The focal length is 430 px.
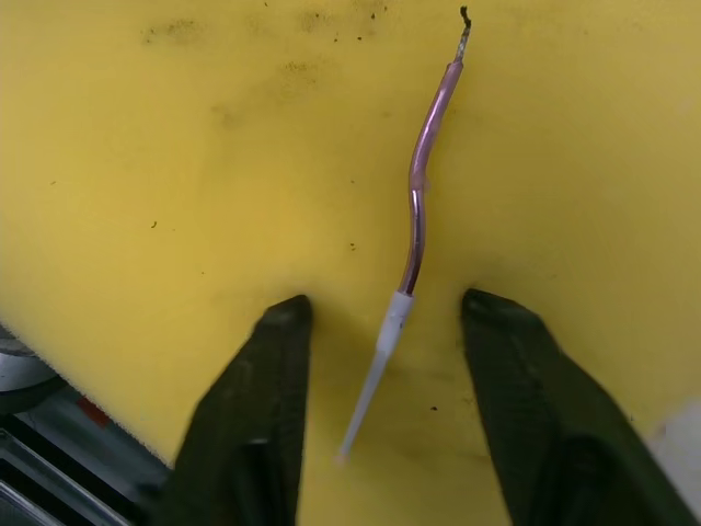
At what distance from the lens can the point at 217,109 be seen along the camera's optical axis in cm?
9.9

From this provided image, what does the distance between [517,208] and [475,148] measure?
0.63 inches

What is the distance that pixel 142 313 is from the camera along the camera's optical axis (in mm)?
102

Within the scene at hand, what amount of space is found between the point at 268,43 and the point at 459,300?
73 millimetres

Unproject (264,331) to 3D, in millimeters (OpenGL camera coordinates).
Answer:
(-17, -14, -82)

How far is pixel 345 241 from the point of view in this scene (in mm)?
97

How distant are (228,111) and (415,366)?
0.073 m

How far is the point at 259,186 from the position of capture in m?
0.099

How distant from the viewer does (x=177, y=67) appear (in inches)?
3.89

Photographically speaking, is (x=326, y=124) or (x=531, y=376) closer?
(x=531, y=376)

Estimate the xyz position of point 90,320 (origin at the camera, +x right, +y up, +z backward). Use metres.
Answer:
(-0.064, -0.015, -0.102)

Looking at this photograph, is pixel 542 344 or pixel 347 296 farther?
pixel 347 296

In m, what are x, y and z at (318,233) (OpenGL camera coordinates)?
(-0.007, 0.006, -0.098)

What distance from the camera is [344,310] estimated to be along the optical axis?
9.8 cm

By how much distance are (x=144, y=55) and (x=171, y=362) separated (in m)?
0.074

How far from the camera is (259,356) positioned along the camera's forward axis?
0.074 m

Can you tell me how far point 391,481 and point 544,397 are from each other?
0.049 meters

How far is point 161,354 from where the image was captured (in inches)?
4.04

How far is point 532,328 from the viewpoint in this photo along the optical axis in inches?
3.02

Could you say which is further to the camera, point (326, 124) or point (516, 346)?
point (326, 124)

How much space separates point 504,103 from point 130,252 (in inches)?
3.66
